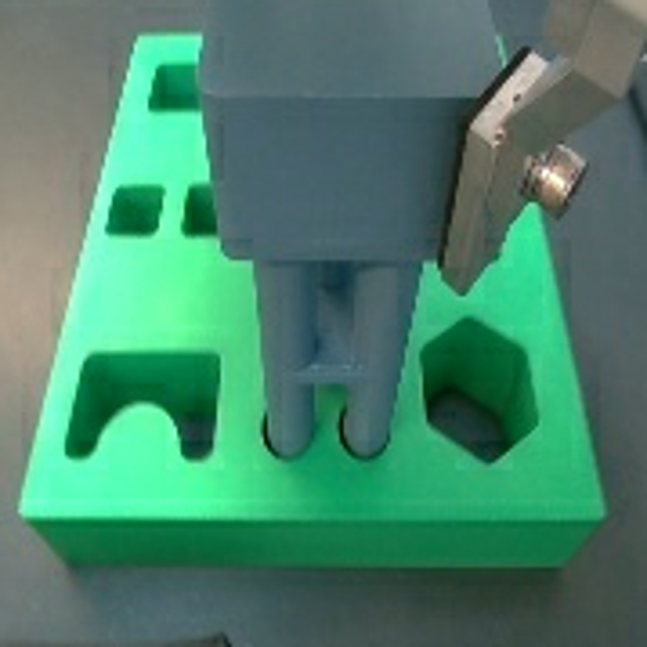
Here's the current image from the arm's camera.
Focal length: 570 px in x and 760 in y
> How far from the camera would you say the spot at pixel column 627, row 233 is (meters)? Digits only.
0.348
> Can you tell me whether the spot at pixel column 150, row 175 or the spot at pixel column 19, row 211 is closer to the camera?
spot at pixel column 150, row 175
> What's the depth of the spot at pixel column 431, row 616 in this frame (meters)? Digits only.
0.257
> How far away from the viewer does the spot at pixel column 23, row 334 sit (meters)? Digits only.
0.319
> Depth reading at the spot at pixel column 135, row 547 (meters)? Digits only.
0.248
> What's the depth to the spot at pixel column 612, row 124 (meters)? Digits only.
0.389
> What's the distance between the spot at pixel column 19, row 211 and the spot at pixel column 135, row 547 (meters)? Digits only.
0.201
